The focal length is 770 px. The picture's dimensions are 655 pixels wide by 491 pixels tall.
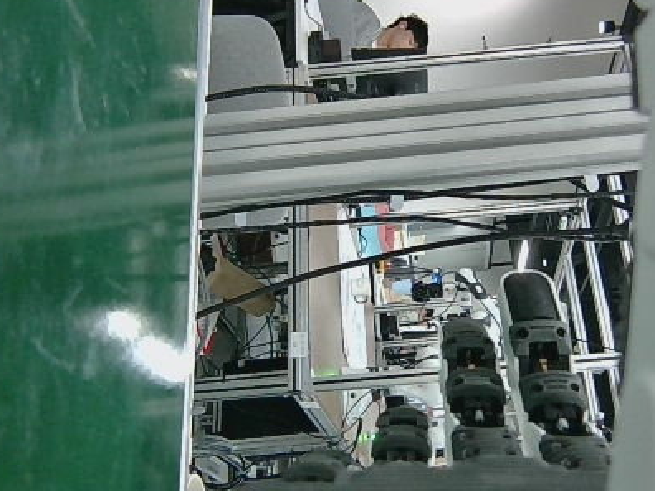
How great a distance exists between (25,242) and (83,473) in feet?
0.23

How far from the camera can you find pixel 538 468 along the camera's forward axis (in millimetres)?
94

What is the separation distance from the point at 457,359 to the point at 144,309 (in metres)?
0.11

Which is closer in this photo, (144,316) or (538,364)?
(538,364)

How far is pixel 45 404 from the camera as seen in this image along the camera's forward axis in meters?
0.21

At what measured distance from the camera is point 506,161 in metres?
0.48

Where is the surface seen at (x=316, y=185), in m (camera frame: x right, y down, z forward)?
(-0.006, -0.038, 0.493)

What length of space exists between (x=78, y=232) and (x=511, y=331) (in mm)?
132

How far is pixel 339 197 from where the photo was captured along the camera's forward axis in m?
0.51

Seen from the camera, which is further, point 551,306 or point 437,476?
point 551,306

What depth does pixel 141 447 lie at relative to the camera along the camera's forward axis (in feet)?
0.88

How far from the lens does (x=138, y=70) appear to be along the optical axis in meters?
0.30

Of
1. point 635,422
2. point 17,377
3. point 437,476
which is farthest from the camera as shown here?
point 17,377

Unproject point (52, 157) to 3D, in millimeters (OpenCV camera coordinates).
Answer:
(-77, -24, 224)

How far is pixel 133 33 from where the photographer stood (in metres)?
0.30

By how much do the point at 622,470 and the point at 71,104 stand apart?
210 millimetres

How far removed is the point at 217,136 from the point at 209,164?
0.065 ft

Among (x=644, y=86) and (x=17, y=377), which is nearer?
(x=644, y=86)

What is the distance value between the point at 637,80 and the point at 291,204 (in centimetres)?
45.3

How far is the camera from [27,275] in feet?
0.67

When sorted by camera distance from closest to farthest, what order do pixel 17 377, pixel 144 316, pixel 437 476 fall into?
pixel 437 476, pixel 17 377, pixel 144 316

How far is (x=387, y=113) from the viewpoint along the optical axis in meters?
0.49

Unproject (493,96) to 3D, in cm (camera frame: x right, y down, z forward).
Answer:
(10.7, -9.6, 48.7)
